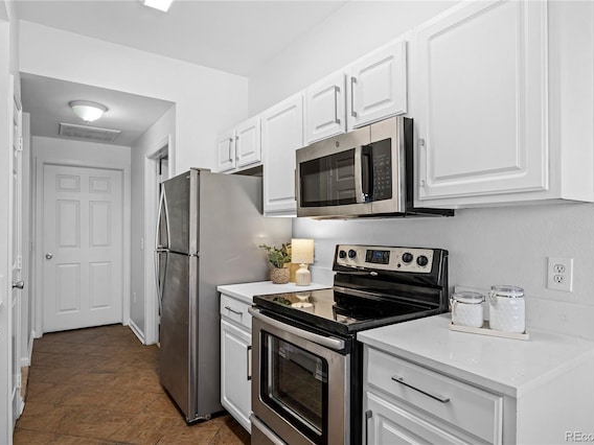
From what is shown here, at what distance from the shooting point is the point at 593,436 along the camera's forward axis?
1.29 meters

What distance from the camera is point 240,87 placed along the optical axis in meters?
3.56

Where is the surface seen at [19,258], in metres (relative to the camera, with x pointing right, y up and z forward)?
(-1.84, -0.24, 2.64)

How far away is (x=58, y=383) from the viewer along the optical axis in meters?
3.11

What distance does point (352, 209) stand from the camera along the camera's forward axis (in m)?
1.80

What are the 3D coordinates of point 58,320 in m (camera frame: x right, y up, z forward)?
(-2.76, -1.13, 4.60)

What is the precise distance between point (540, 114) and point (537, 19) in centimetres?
29

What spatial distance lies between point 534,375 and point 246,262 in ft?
6.16

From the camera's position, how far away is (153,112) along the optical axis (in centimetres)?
352

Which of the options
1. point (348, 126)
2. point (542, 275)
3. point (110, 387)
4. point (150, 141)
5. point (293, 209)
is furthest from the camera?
point (150, 141)

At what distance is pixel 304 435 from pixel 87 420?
66.4 inches

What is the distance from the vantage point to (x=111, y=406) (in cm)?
272

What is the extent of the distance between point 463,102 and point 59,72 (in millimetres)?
2713

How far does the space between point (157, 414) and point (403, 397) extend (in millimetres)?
1970

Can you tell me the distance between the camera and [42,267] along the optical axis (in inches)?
178

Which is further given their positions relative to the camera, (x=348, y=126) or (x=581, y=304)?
(x=348, y=126)

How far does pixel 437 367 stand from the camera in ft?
3.73

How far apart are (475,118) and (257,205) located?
160cm

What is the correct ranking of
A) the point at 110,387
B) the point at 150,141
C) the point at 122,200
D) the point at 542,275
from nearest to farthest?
the point at 542,275
the point at 110,387
the point at 150,141
the point at 122,200

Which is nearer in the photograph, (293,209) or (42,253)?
(293,209)

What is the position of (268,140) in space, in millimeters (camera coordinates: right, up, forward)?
(-186, 531, 2569)

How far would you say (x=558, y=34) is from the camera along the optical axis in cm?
116
